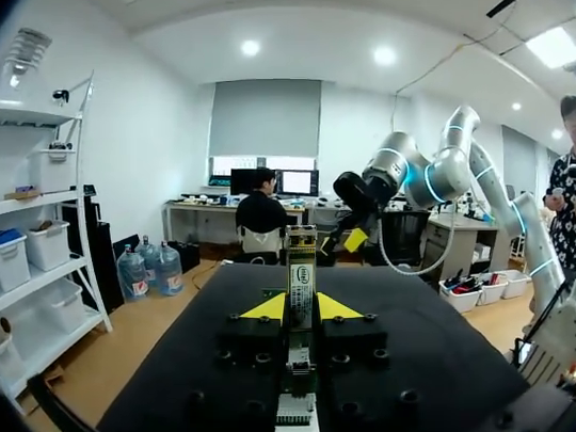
camera to the spot at pixel x=217, y=57 distance pls
No need to be exact.
=> About 2.2m
For the spot at pixel x=124, y=208 and the spot at pixel x=352, y=69, which is farther from the camera?
=> The spot at pixel x=352, y=69
Camera distance of the spot at pixel x=171, y=44? No need to be exact.
=> About 1.7m
distance from camera to the spot at pixel x=308, y=47? No need to be exact.
=> About 2.0m
What's the depth to the spot at pixel x=203, y=278? No need to be exact.
=> About 2.2m
Work out how far the spot at pixel x=147, y=352 is from the camera's viewpoint. No need to be exact.
=> About 1.0m
distance from the spot at pixel x=171, y=44 to the spot at pixel x=308, y=47? No need to be exact.
=> About 1.5m
Checking: how far is the spot at pixel x=124, y=208 from the spot at pixel x=147, y=352? No need to be exact.
=> About 1.5m
